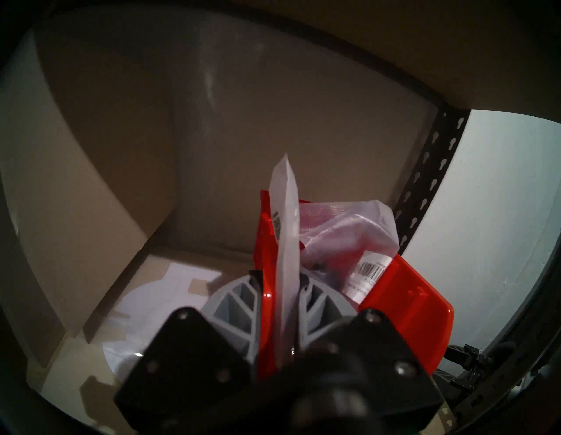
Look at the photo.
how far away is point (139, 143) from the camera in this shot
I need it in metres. Close to 0.195 m.
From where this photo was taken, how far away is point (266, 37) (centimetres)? It's 26.3 cm away.
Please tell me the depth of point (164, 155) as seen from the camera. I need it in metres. 0.258 m, roughly.
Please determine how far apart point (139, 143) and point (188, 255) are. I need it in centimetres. About 14.4 cm, straight-line.
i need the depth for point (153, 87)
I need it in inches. 8.9 in from the camera.
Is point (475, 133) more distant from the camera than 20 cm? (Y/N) Y
